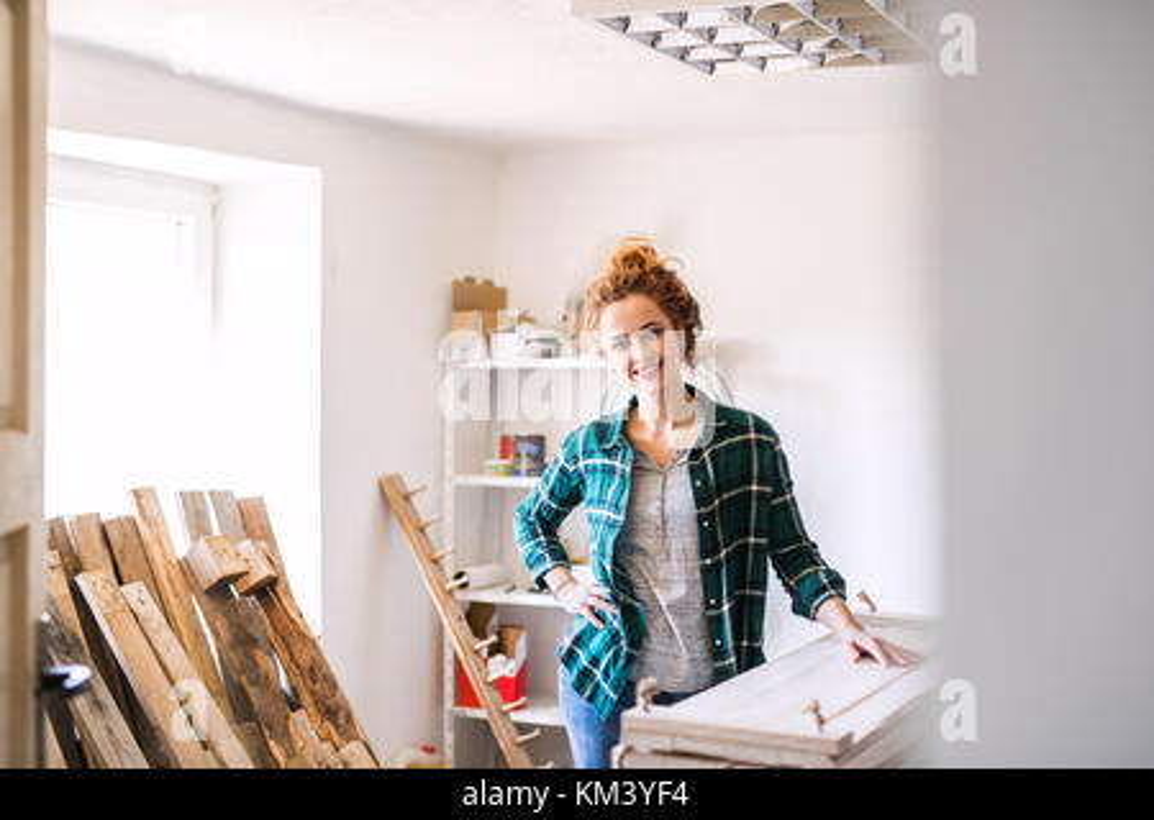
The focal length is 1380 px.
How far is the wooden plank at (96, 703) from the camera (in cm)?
242.8
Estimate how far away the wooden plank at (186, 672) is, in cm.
283.2
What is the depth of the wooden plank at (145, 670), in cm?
277.2
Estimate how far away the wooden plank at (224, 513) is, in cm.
341.2
